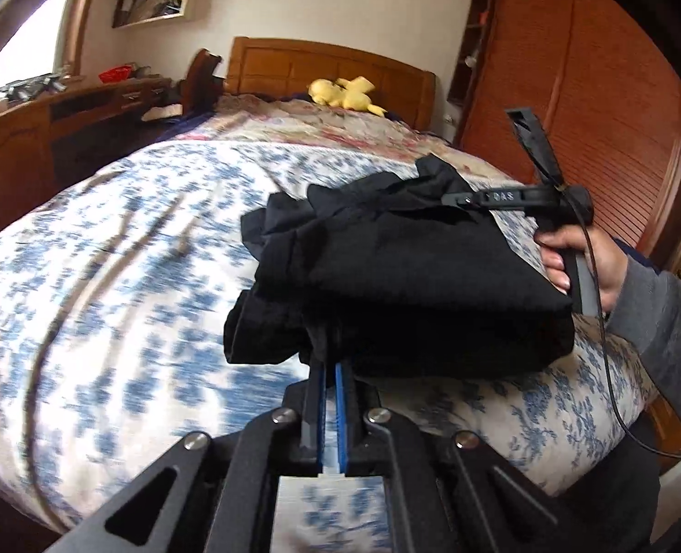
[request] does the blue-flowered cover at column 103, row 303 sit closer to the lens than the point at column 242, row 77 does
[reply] yes
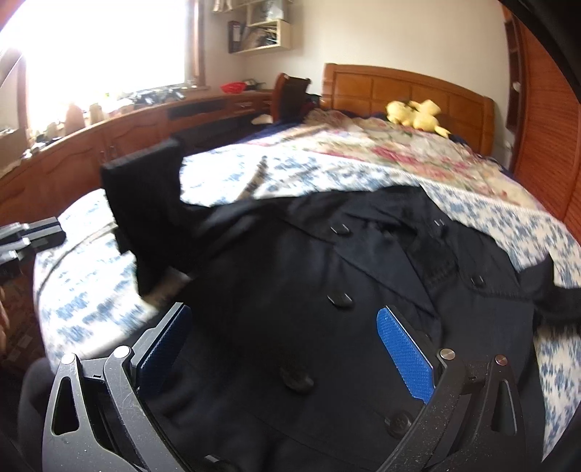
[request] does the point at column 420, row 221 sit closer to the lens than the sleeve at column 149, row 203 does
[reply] no
